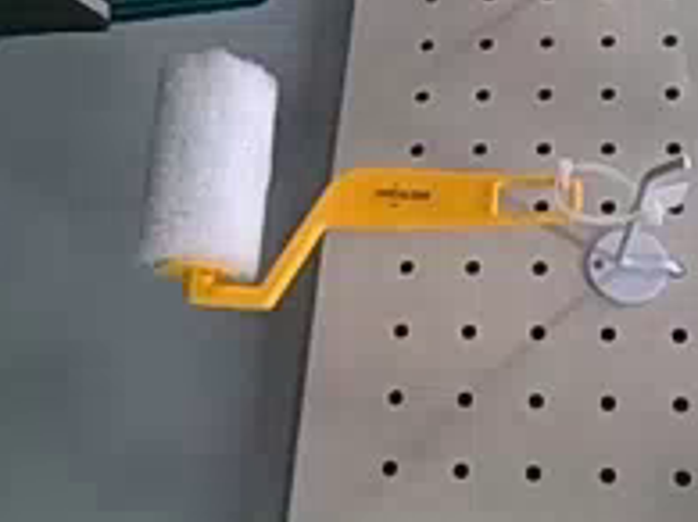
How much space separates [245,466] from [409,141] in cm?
16.5

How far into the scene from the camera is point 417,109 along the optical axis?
0.370 meters

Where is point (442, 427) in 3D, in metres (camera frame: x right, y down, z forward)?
(0.038, 0.068, 0.309)

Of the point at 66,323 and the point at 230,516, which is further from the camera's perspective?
the point at 66,323

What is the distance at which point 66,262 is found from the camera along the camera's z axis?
0.418 m

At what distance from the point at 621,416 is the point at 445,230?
11.1cm

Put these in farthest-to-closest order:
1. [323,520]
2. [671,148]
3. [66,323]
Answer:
[66,323], [671,148], [323,520]

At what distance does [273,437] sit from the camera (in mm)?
354

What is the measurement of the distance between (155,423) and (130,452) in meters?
0.017

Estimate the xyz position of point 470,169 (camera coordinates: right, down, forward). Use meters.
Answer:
(0.056, -0.041, 0.350)

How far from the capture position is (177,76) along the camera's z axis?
289mm

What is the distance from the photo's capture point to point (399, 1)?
1.298ft

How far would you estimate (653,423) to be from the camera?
0.943ft

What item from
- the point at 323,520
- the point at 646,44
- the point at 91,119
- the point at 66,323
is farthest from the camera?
the point at 91,119

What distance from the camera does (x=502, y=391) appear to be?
0.308 m

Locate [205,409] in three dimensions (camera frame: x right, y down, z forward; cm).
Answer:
(-6.4, 6.9, 36.7)

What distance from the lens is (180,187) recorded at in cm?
27.9

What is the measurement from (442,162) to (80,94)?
218 millimetres

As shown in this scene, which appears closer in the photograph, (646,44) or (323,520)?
(323,520)

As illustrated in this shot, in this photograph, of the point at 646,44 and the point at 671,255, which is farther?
the point at 646,44

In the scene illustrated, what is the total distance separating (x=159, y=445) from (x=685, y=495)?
23.1 centimetres

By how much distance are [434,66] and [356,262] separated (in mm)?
106

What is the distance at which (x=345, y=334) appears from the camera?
335 mm
